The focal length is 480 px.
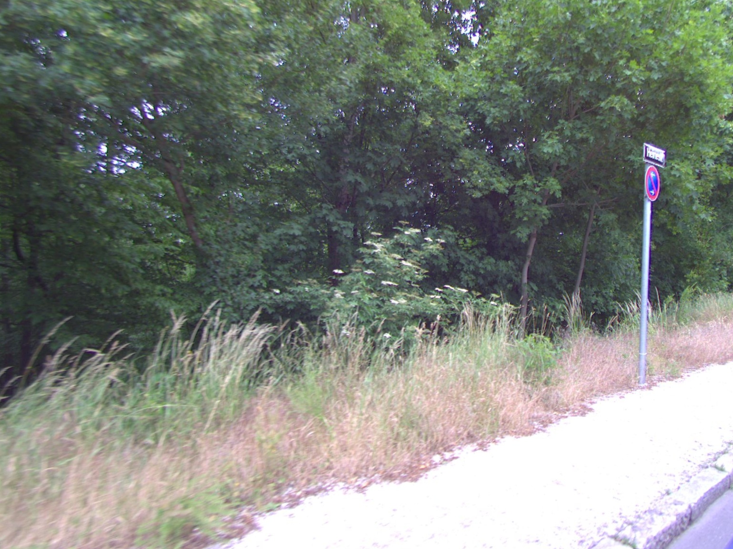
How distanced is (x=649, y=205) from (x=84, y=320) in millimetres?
10678

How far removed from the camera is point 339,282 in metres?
8.08

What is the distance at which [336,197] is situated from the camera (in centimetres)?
1005

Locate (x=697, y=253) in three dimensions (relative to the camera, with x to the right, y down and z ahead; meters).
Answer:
(12.99, -0.79, 17.98)

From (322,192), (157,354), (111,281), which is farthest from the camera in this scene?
(322,192)

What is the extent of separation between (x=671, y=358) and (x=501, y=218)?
5.85m

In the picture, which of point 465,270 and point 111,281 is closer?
point 111,281

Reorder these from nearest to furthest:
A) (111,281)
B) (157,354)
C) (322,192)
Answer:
(111,281) < (157,354) < (322,192)

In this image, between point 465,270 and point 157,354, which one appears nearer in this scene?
point 157,354

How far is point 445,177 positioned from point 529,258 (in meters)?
2.90

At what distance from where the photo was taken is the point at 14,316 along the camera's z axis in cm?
612

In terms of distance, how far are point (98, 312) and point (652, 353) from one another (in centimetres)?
843

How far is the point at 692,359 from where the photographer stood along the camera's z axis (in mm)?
7121

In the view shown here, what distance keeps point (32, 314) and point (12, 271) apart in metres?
1.20

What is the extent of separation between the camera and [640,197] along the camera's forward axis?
1036cm

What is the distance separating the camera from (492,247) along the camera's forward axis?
39.5 feet

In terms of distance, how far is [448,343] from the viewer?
6.82 meters

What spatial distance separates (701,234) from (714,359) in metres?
13.6

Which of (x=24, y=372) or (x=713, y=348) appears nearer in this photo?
(x=713, y=348)

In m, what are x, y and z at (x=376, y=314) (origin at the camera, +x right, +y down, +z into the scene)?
(0.16, 0.58, 7.14)

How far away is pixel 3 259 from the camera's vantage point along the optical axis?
834 centimetres

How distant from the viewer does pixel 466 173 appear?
8.91 m

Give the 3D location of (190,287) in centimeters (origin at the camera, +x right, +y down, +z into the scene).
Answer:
(-776, 53, 2148)
